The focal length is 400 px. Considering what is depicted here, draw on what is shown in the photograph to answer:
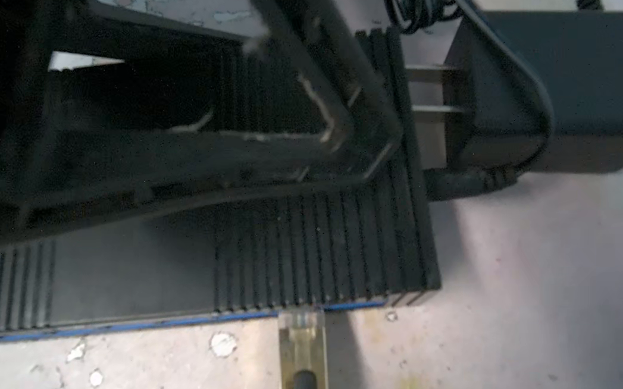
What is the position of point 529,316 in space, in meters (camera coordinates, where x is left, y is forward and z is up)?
(-0.060, 0.111, -0.032)

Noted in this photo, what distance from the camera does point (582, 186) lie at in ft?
0.40

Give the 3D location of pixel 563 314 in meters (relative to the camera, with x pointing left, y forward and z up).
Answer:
(-0.069, 0.111, -0.031)

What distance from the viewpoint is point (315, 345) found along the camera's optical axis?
9.5 cm

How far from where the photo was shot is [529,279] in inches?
4.51

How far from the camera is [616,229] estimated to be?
4.67 inches

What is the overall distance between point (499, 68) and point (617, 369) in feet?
0.27

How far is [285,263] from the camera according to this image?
0.296ft

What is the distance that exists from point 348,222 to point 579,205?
77mm

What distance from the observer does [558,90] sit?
0.345ft

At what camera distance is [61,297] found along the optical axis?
0.09m

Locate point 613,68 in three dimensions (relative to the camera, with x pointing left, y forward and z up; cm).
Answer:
(-7.7, 10.7, 3.0)

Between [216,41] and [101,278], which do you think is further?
[216,41]

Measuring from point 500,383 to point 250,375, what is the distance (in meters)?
0.07

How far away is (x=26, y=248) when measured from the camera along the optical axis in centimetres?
9.4

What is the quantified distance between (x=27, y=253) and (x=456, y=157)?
11.3cm

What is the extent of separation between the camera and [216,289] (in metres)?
0.09

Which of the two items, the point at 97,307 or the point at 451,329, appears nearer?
the point at 97,307

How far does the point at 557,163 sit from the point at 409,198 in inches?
2.09

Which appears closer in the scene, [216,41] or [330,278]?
[330,278]
